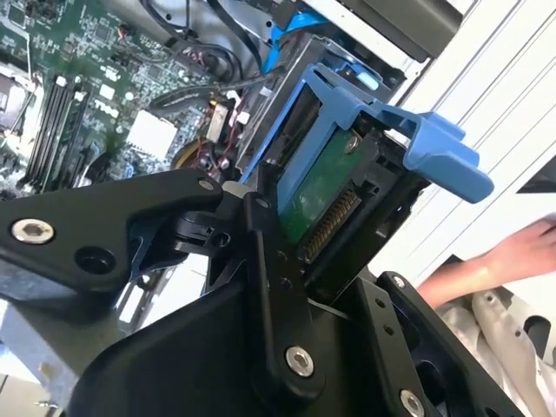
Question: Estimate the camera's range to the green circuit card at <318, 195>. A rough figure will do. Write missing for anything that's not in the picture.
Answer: 111 mm

